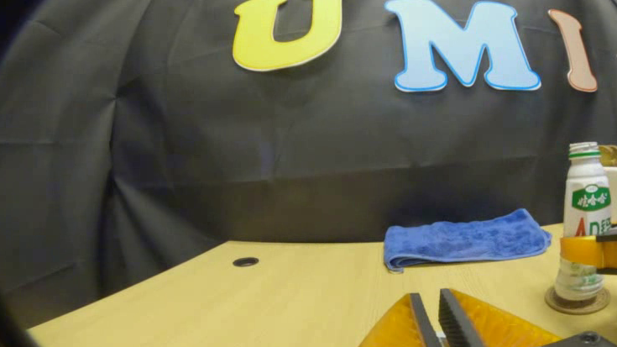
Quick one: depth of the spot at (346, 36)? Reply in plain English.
Looks like 60.2 cm.
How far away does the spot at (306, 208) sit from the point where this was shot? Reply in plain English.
It's about 64.2 cm away.
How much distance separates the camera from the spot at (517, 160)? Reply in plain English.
Roughly 47.9 cm from the viewpoint.
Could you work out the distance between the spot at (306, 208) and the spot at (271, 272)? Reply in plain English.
Approximately 21.0 cm.
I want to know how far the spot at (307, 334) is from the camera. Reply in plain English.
Maybe 26.3 cm.
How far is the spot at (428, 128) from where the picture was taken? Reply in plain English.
I'd say 55.1 cm.
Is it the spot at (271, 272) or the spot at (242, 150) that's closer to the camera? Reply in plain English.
Should be the spot at (271, 272).
